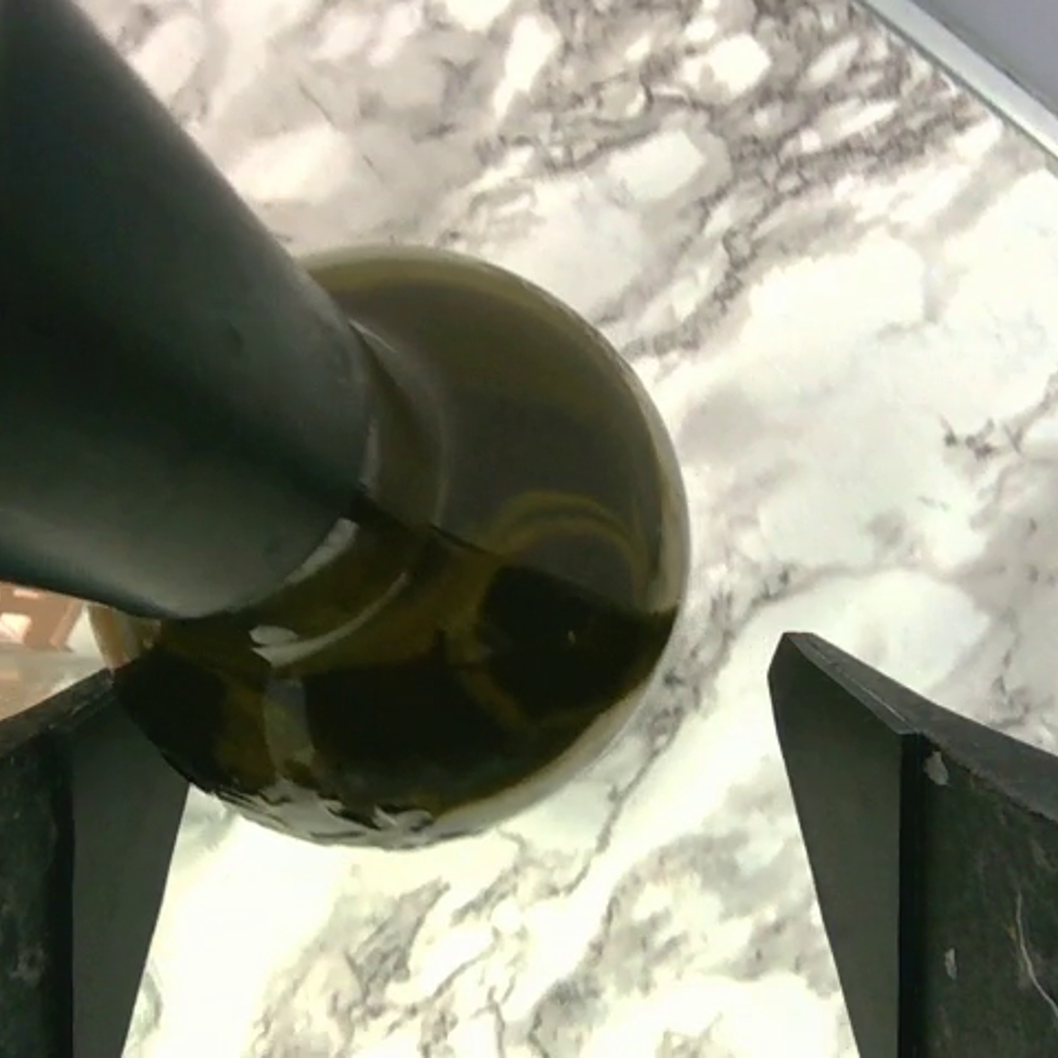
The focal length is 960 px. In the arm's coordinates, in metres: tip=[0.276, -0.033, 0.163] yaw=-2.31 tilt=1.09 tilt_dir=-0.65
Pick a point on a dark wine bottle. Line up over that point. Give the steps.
Dark wine bottle: pixel (472, 596)
Where the gripper would land: (494, 656)
Error right in the picture ≈ 0.009 m (measured parallel to the ground, though from here the point appears left of the landing spot)
Error up in the picture ≈ 0.002 m
Picture right, in the arm's axes = (cos(yaw), sin(yaw)) = (cos(-2.31), sin(-2.31)) = (-0.674, -0.739)
Picture up, in the arm's axes = (-sin(yaw), cos(yaw)) = (0.739, -0.674)
Move = error right × picture right + error up × picture up = 0.009 × (-0.674, -0.739) + 0.002 × (0.739, -0.674) = (-0.005, -0.008) m
Target = tip + move = (0.276, -0.033) + (-0.005, -0.008) = (0.271, -0.041) m
Length of the move = √((-0.005)² + (-0.008)²) = 0.009 m
Lined up before moving (within 0.02 m)? 0.009 < 0.02, so yes
